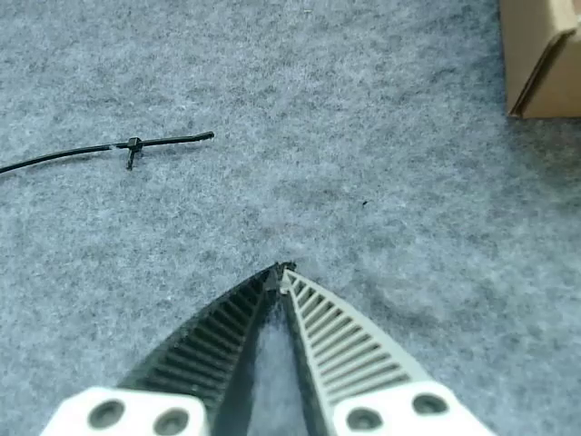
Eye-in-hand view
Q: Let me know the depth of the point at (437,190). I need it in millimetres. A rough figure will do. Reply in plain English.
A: Approximately 143 millimetres.
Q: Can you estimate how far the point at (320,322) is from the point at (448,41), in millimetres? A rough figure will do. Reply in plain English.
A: 121 millimetres
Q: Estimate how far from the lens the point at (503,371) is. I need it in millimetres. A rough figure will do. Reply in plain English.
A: 123 millimetres, roughly.
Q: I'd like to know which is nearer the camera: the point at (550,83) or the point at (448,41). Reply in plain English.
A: The point at (550,83) is the nearer one.
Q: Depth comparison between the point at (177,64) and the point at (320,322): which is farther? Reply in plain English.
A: Farther: the point at (177,64)
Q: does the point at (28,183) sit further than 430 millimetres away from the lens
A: No.
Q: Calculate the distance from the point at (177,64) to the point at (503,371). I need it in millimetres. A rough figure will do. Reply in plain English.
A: Roughly 172 millimetres in a straight line.
